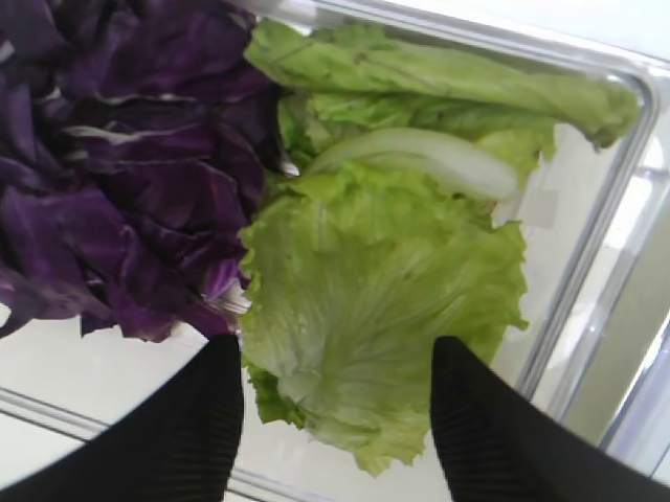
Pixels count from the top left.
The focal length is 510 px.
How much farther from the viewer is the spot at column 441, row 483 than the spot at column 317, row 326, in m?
0.046
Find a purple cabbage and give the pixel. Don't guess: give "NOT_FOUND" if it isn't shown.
column 116, row 178
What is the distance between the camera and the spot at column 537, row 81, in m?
0.109
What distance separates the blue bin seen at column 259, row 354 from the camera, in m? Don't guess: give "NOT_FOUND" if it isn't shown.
NOT_FOUND
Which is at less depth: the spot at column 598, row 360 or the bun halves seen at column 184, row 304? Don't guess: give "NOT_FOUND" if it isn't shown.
NOT_FOUND
